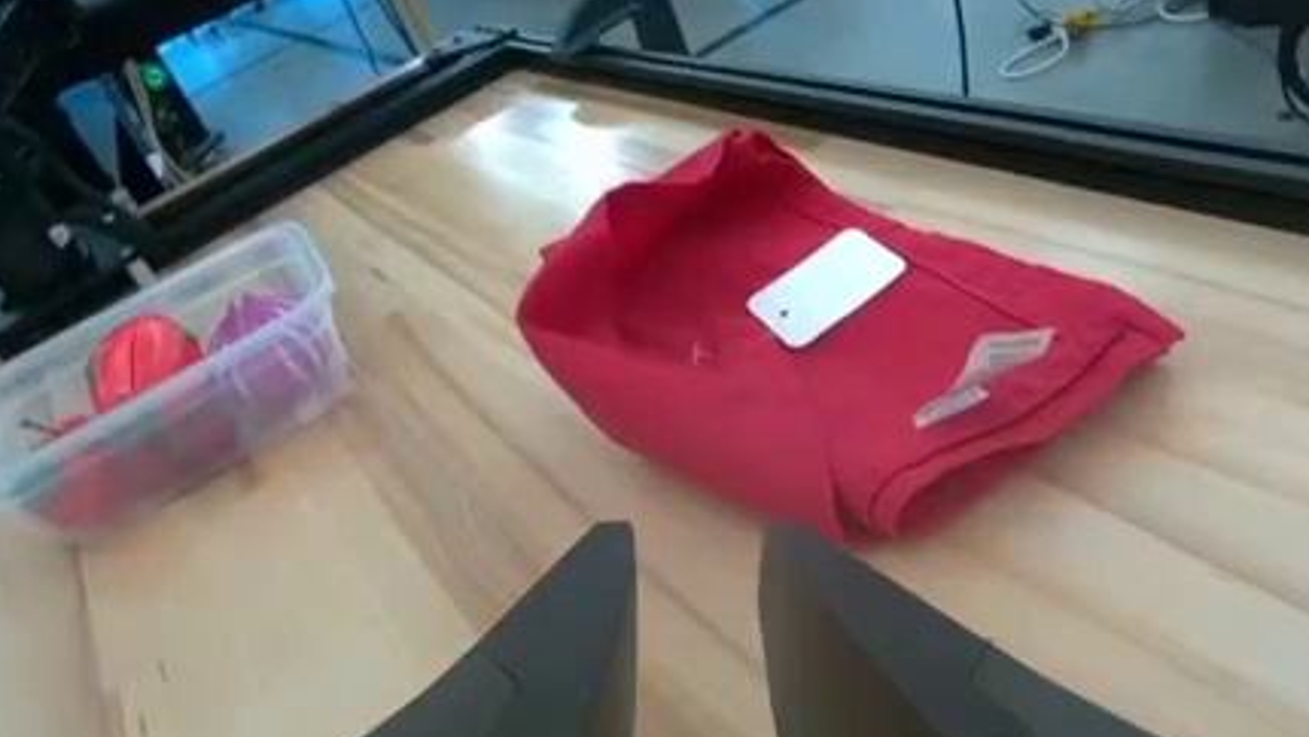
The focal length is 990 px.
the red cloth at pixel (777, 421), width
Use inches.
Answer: Probably around 6.4 in.
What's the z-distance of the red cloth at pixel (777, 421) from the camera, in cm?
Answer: 29.0 cm, roughly.
